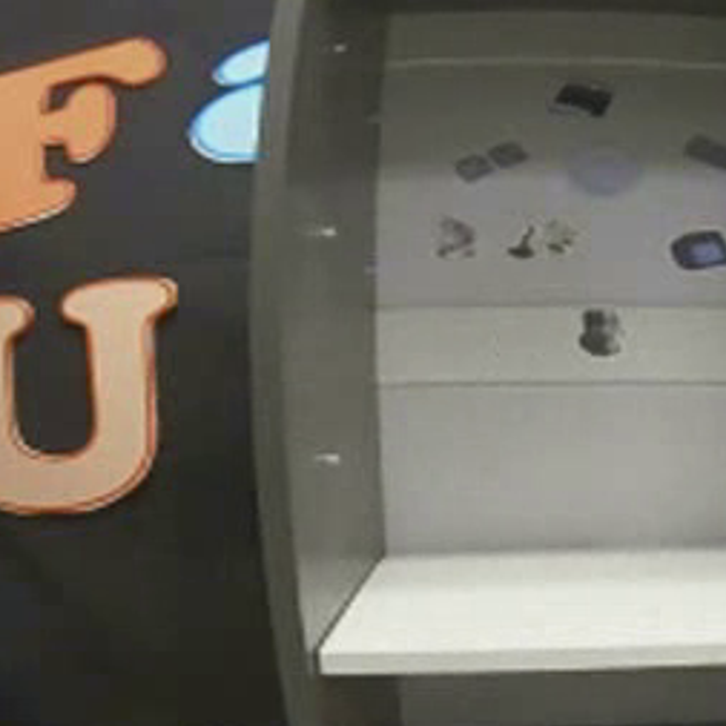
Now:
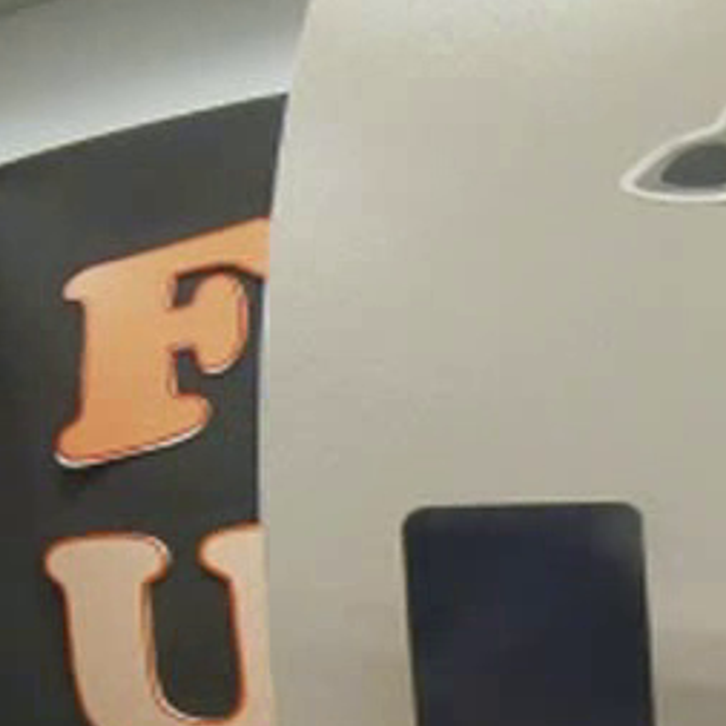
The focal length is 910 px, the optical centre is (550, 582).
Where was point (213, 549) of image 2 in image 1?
[74, 302]
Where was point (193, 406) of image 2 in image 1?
[61, 188]
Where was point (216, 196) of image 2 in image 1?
[94, 21]
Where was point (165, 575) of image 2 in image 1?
[27, 330]
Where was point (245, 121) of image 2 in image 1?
out of view
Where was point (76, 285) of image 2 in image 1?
out of view
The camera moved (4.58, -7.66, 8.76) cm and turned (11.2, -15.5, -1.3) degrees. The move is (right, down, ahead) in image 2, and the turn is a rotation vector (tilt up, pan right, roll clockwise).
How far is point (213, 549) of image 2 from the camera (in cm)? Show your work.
In image 1: (74, 302)
Lens distortion: too large to triangulate
Depth: about 52.4 cm
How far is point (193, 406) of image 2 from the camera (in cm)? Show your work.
In image 1: (61, 188)
Lens distortion: too large to triangulate
Depth: about 52.7 cm
